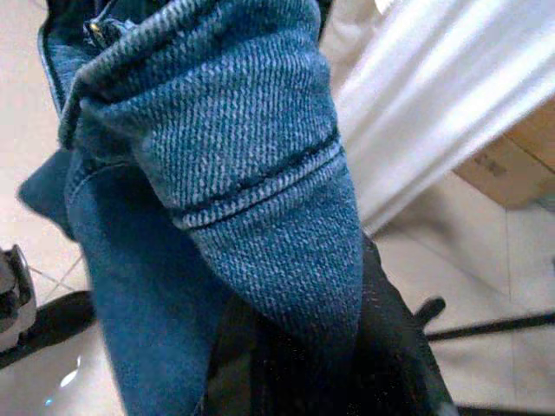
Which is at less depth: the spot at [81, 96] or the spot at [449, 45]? spot at [81, 96]
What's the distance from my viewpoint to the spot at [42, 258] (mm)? 645
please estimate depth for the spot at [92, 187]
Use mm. 114
